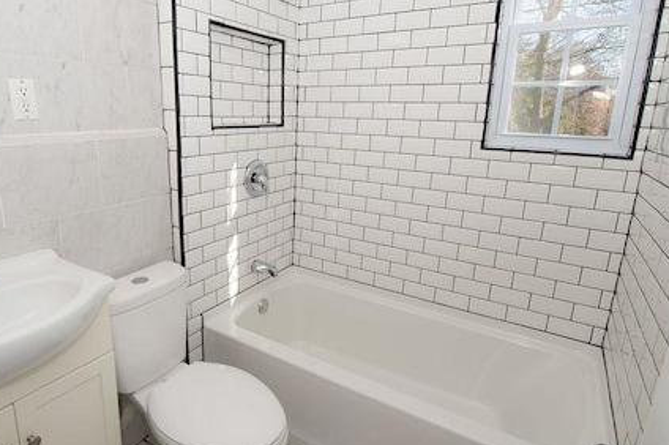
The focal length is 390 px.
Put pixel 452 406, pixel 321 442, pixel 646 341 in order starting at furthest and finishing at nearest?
pixel 452 406, pixel 321 442, pixel 646 341

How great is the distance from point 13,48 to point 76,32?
0.72ft

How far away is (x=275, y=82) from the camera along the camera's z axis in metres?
2.14

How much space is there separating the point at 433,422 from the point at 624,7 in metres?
1.71

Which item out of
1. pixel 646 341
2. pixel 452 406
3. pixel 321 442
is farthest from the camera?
pixel 452 406

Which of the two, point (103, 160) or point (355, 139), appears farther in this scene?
point (355, 139)

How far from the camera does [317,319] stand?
93.0 inches

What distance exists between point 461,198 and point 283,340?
1.24m

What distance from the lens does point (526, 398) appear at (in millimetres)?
1894

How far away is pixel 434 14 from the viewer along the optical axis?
1.87m

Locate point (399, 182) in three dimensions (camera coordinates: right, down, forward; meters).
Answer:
(0.32, -0.21, 2.12)

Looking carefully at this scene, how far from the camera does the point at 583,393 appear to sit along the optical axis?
1.66 meters

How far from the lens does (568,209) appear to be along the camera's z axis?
6.01ft

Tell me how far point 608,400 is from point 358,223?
4.12 feet

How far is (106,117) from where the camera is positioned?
135cm

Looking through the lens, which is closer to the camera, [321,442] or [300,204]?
[321,442]

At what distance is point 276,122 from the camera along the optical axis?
2.18m

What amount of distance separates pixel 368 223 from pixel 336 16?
3.69 ft

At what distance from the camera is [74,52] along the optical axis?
4.01 feet

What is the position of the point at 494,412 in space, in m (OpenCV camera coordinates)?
(0.72, 0.88, 2.00)

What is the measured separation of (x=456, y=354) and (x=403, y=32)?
1.60 metres

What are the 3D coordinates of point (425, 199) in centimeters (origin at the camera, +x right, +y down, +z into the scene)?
(44, -12, 208)
